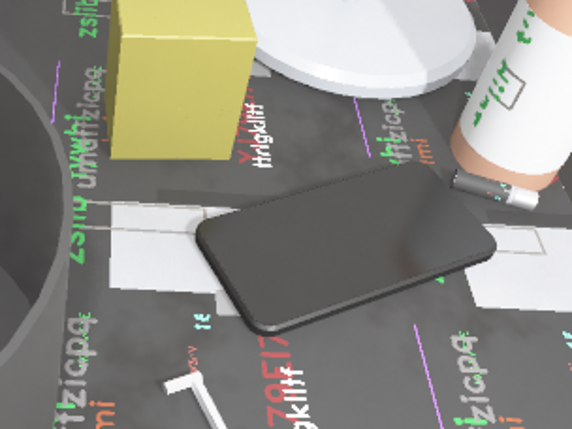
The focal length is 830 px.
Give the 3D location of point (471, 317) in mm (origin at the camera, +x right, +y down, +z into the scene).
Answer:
(86, 49, 410)

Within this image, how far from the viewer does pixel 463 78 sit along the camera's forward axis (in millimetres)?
542

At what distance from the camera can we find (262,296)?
0.379 metres

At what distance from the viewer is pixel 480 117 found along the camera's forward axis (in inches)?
18.18

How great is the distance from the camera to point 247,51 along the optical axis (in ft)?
1.292

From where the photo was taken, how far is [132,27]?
1.235 ft

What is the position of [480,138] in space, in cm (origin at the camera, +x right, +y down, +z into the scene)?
(10.3, -4.1, 46.5)

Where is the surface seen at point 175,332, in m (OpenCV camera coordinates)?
(-0.049, 0.052, 0.365)

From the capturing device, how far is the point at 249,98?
485 millimetres

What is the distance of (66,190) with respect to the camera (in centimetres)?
25.4

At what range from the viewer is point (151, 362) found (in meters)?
0.352

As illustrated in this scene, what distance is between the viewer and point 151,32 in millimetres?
376
